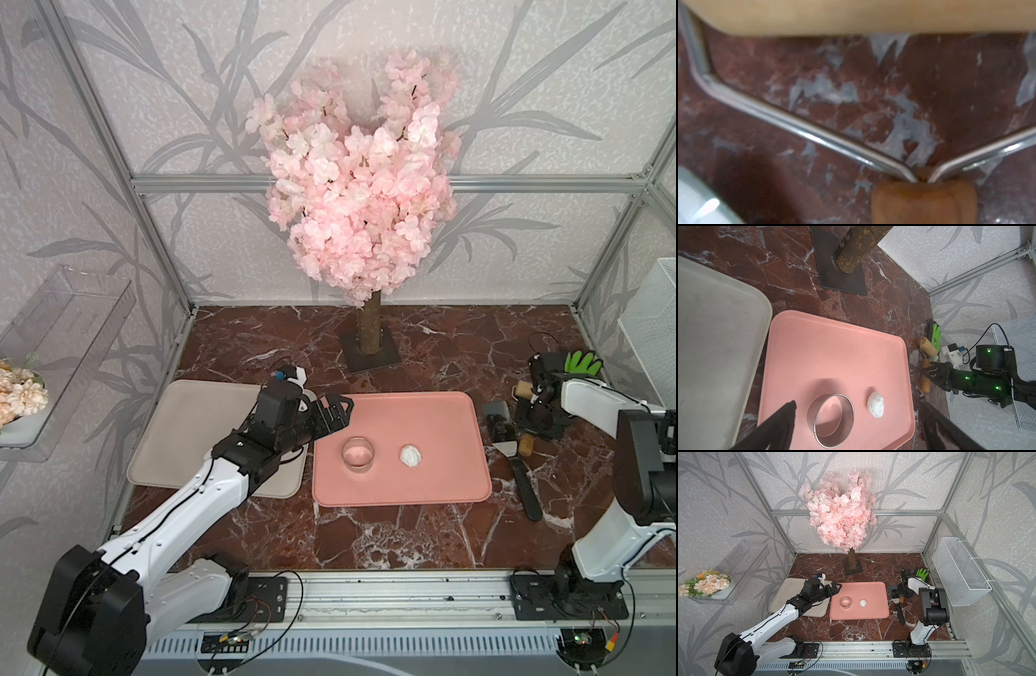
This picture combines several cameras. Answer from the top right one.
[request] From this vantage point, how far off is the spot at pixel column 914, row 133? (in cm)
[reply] About 8.4 centimeters.
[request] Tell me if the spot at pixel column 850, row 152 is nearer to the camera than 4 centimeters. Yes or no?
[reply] No.
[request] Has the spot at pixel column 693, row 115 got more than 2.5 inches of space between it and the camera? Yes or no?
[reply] Yes.
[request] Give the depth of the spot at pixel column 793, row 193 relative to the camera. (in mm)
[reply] About 95 millimeters.
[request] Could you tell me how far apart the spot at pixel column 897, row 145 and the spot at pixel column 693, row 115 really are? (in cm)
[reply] About 6.7 centimeters.
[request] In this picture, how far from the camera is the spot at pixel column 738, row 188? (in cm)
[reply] About 10.0 centimeters.
